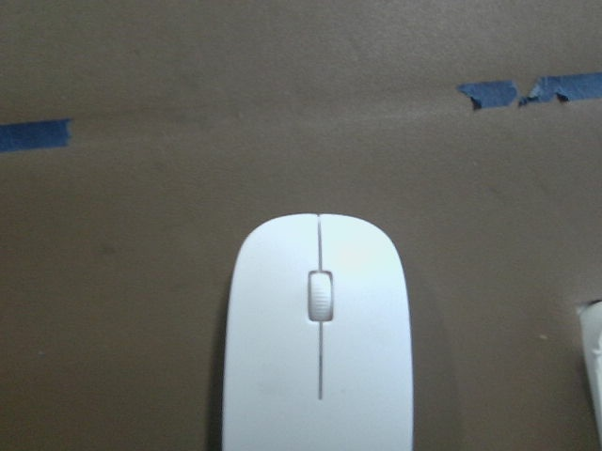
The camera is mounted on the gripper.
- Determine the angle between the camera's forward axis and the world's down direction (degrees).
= 5
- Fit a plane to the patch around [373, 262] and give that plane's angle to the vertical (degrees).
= 69
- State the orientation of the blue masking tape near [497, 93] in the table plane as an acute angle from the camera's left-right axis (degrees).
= 1
